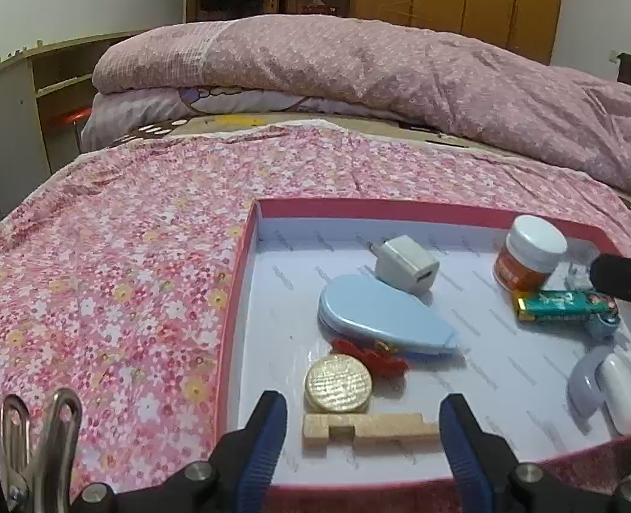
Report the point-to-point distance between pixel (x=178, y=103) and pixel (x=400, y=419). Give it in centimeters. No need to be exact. Roughly 71 cm in a straight line.
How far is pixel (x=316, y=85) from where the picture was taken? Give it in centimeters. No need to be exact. About 63 cm.
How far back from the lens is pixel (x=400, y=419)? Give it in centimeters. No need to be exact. About 15 cm from the camera.
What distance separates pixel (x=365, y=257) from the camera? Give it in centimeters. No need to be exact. About 24 cm.
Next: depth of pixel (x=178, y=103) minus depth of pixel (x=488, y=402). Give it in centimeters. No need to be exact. Around 49 cm deeper.
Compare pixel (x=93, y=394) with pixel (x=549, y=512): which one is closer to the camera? The nearer one is pixel (x=549, y=512).
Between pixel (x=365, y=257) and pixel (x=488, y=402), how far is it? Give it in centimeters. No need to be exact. Approximately 12 cm.
